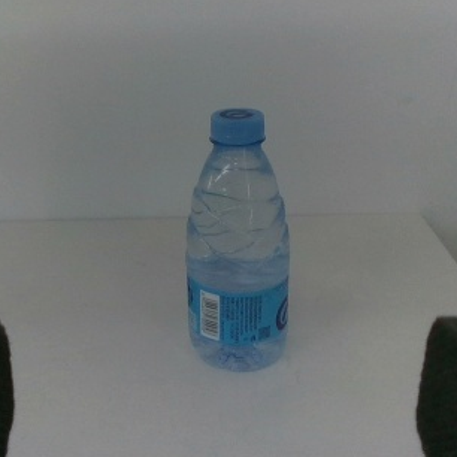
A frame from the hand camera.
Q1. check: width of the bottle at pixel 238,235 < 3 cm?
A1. No.

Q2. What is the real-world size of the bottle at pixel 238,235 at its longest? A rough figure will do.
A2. I'd say 16 cm.

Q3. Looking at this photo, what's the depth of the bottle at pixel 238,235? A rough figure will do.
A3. It's about 39 cm away.

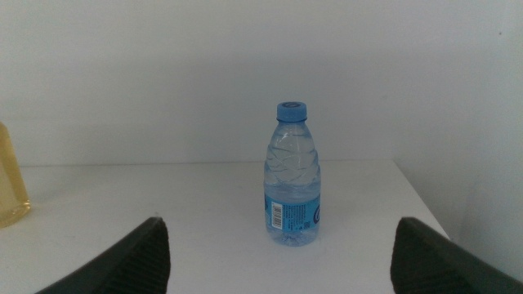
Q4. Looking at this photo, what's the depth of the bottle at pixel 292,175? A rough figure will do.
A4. It's about 39 cm away.

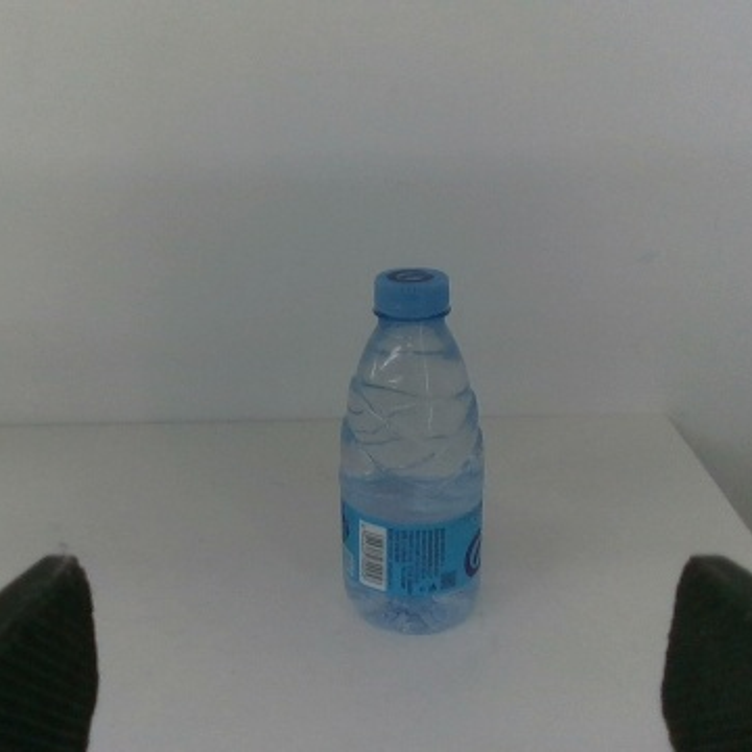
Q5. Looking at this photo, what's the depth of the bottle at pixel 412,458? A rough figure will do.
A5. It's about 40 cm away.

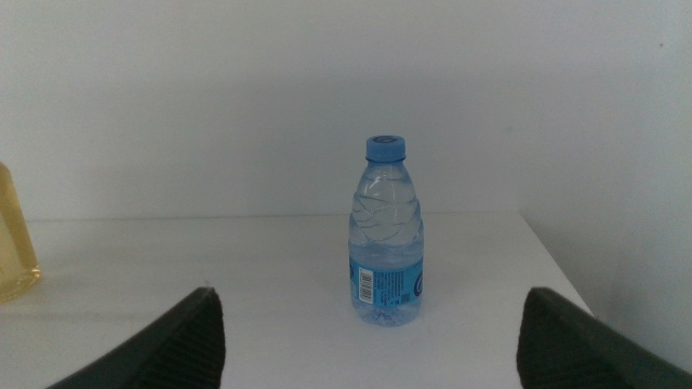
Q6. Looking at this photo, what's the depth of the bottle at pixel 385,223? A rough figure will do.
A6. It's about 39 cm away.

